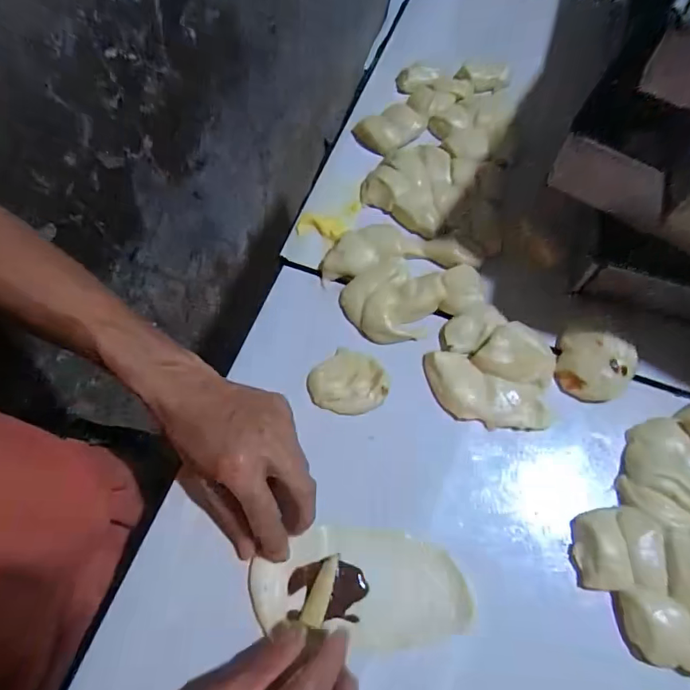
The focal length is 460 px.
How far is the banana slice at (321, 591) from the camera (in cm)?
32.1
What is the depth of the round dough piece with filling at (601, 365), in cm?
37.5
